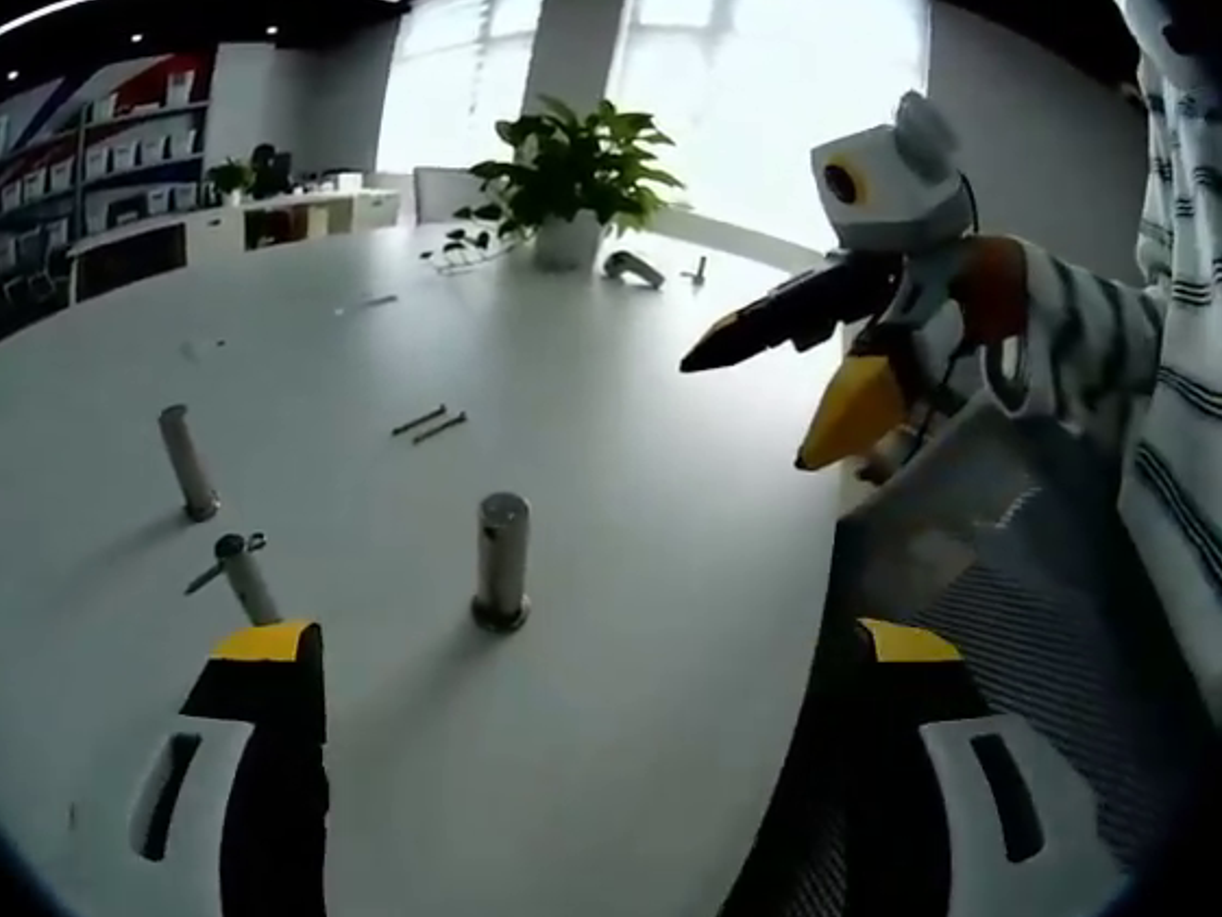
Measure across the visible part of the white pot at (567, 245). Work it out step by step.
Real span ≈ 13.0 cm
Opposite edges: (534, 241), (600, 241)
Span in pixels = 600 − 534 = 66 px
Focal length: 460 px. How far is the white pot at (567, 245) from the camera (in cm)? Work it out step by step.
Distance from the camera = focal length × real span ÷ span in pixels = 460 × 13.0 ÷ 66 = 90.6 cm
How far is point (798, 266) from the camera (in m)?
2.098
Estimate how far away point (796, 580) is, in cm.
24.4
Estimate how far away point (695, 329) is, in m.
0.652
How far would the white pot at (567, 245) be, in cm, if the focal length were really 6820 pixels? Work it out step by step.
Distance from the camera = focal length × real span ÷ span in pixels = 6820 × 13.0 ÷ 66 = 1343.3 cm
